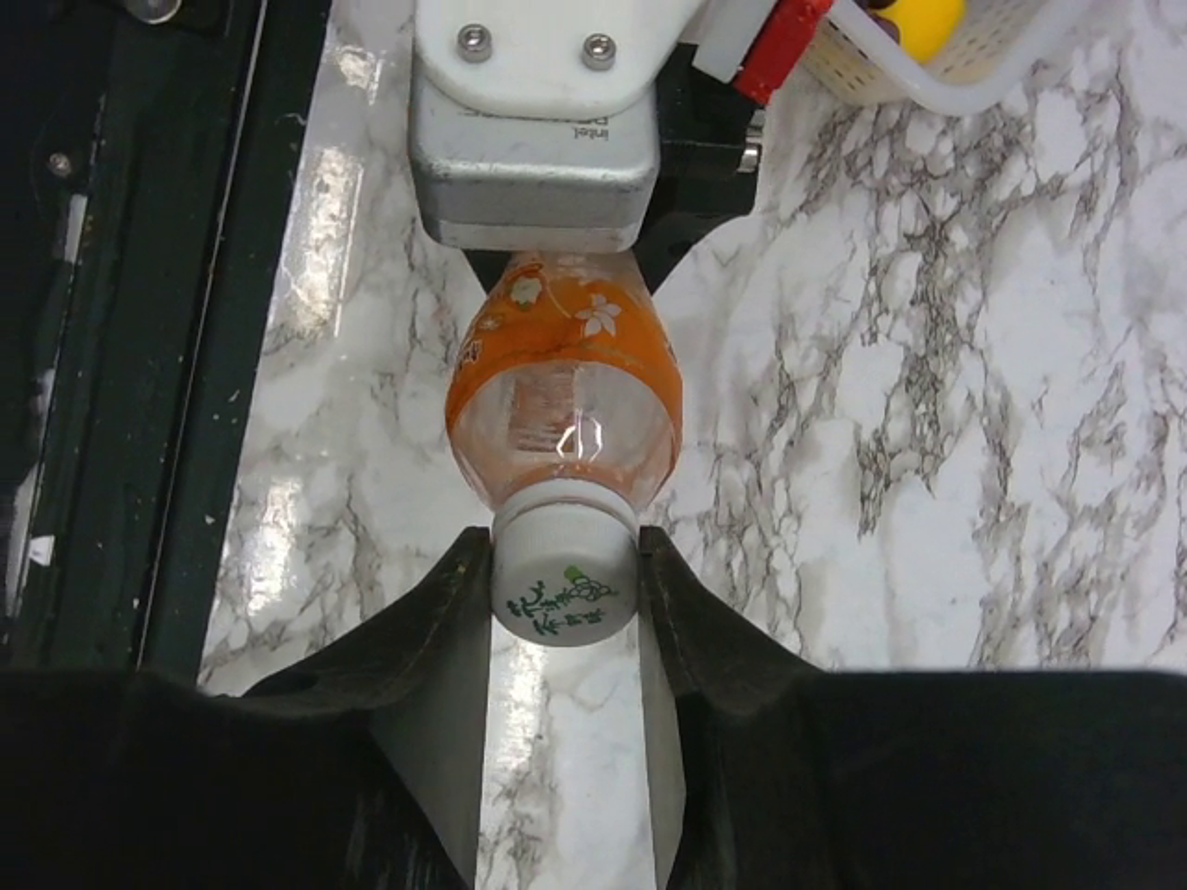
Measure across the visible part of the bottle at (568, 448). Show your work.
Actual span ≈ 5.3 cm
Endpoints: (453, 448), (677, 448)
Apparent span = 677 - 453 = 224 px
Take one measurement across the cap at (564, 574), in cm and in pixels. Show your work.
Actual span ≈ 3.2 cm
Endpoints: (564, 481), (564, 646)
Apparent span = 646 - 481 = 165 px
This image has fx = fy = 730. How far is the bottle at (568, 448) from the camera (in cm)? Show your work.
Distance = focal length * actual span / apparent span = 730 * 5.3 / 224 = 17.3 cm
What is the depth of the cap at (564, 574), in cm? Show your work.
Distance = focal length * actual span / apparent span = 730 * 3.2 / 165 = 14.2 cm
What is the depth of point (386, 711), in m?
0.062
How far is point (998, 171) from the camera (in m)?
0.468
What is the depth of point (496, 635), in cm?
11.7
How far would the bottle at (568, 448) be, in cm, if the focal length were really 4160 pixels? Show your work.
Distance = focal length * actual span / apparent span = 4160 * 5.3 / 224 = 98.4 cm
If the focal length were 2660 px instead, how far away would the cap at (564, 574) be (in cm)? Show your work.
Distance = focal length * actual span / apparent span = 2660 * 3.2 / 165 = 51.6 cm
